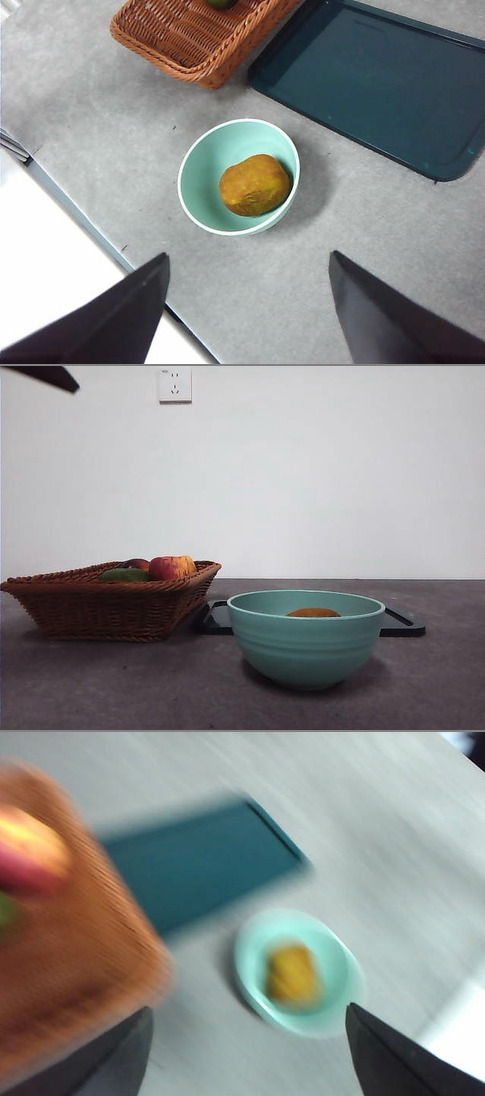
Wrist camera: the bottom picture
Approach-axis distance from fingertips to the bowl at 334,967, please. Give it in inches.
That'd be 10.0 in.
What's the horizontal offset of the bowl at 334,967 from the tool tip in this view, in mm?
89 mm to the right, more or less.
